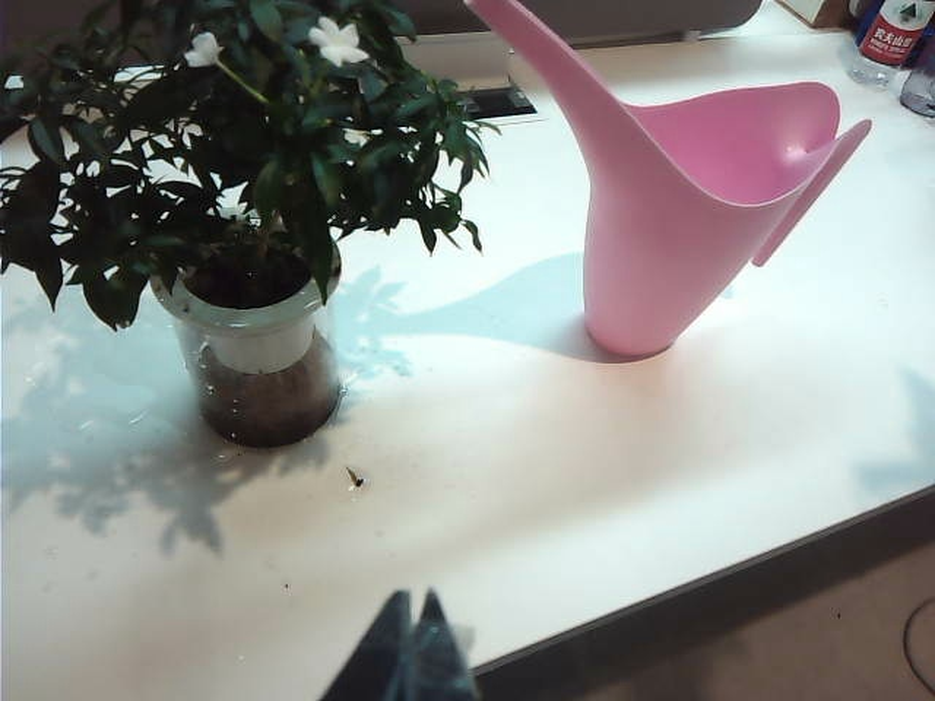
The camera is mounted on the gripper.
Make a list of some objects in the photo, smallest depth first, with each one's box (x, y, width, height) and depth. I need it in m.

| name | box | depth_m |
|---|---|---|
| pink watering can | [465, 0, 406, 358] | 0.408 |
| plastic water bottle | [849, 0, 86, 86] | 0.936 |

